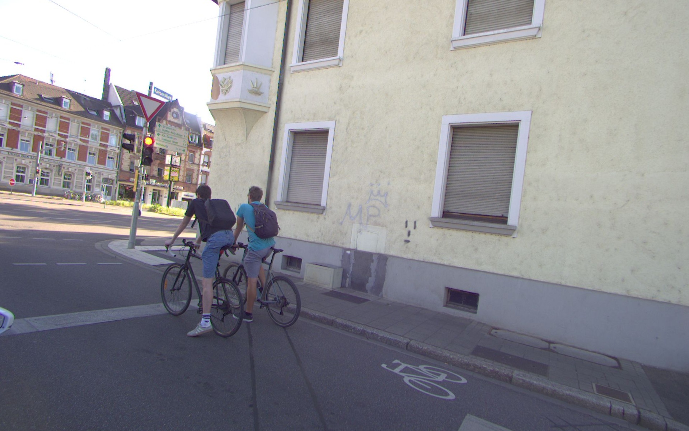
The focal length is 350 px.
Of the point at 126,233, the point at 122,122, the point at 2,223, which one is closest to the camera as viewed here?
the point at 2,223

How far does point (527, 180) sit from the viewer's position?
603 centimetres

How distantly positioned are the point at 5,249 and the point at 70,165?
52081 mm

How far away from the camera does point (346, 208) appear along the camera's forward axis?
787 centimetres

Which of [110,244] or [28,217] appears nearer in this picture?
[110,244]

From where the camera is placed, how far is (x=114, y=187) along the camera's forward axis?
54.3 m

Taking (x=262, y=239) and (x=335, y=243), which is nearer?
(x=262, y=239)

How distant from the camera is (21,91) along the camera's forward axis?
44.3 meters

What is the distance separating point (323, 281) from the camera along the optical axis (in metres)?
7.49

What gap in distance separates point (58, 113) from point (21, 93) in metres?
4.02

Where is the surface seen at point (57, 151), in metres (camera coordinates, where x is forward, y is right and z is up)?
(47.84, -38.99, 9.55)

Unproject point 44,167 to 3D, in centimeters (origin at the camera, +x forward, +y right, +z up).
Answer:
(4677, -3986, 736)

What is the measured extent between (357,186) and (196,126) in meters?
69.1

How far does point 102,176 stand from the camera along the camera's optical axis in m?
52.7

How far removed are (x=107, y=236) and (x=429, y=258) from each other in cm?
1160

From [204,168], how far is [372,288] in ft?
219

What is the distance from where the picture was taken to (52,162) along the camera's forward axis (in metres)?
47.3

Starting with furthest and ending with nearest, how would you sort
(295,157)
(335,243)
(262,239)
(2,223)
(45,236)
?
1. (2,223)
2. (45,236)
3. (295,157)
4. (335,243)
5. (262,239)

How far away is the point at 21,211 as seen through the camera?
674 inches

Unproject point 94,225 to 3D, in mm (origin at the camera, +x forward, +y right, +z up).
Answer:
(15674, -11128, 13)

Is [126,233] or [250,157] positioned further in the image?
[126,233]

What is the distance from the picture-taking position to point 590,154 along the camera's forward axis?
221 inches

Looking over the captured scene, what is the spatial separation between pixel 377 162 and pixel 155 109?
7013 mm
